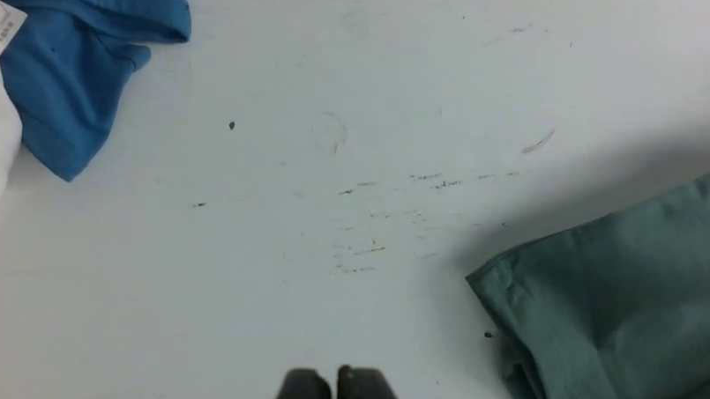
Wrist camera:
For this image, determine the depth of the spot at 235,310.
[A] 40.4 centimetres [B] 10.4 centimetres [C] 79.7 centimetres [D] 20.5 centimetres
A
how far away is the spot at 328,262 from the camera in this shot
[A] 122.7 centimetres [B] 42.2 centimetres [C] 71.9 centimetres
B
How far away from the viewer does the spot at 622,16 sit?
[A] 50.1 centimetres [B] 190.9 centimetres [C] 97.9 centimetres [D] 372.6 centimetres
A
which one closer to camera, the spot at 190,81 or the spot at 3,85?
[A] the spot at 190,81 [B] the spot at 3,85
B
